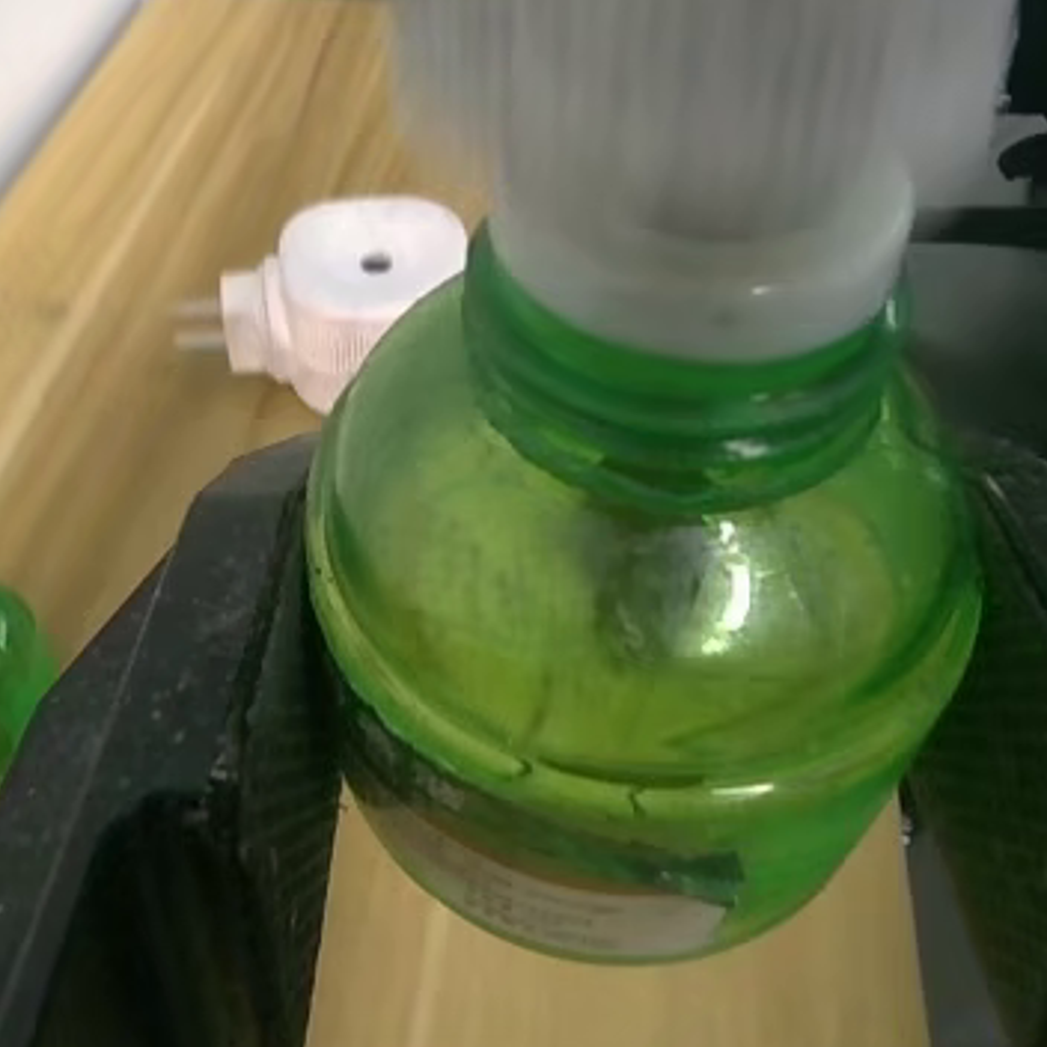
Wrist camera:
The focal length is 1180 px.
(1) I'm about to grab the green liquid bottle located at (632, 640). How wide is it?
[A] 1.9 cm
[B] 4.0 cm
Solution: B
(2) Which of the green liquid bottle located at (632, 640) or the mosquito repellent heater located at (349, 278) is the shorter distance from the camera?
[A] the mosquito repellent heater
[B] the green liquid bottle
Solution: B
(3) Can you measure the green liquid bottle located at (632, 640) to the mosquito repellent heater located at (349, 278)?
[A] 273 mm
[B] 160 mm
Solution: A
